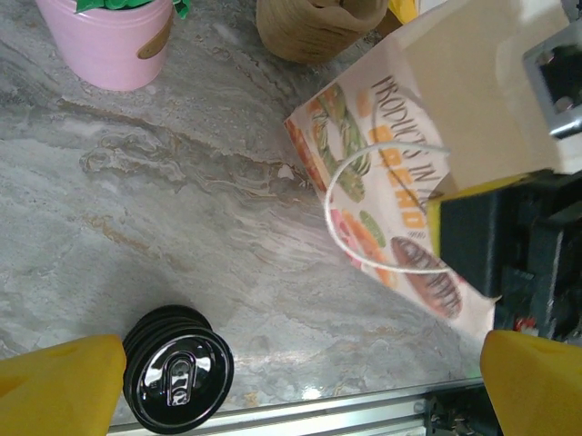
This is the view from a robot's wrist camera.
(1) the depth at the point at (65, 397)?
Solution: 7.2 cm
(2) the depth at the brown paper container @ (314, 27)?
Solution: 33.8 cm
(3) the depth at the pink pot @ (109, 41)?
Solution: 27.4 cm
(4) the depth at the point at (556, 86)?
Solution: 13.8 cm
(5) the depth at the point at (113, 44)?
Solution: 28.0 cm
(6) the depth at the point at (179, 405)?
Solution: 31.2 cm
